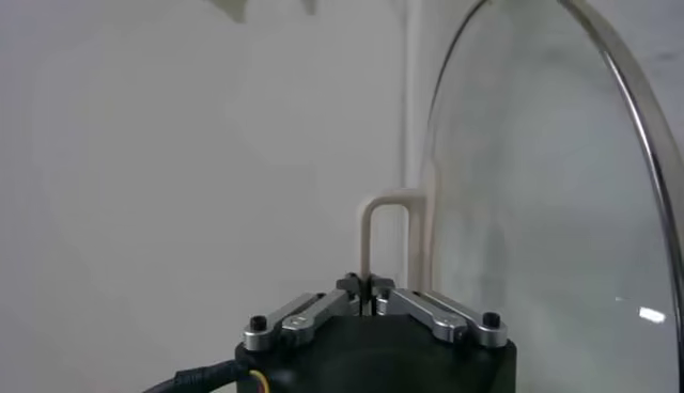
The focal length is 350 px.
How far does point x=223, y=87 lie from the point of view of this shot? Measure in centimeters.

About 56.9 centimeters.

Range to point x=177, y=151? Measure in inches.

22.9 inches or so.

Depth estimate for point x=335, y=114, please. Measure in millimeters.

Maybe 582 millimeters.

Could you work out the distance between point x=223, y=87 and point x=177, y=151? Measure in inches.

Somewhere around 5.1 inches.

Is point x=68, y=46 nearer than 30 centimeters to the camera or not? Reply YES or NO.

NO

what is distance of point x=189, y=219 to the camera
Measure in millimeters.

The depth is 601 millimeters.

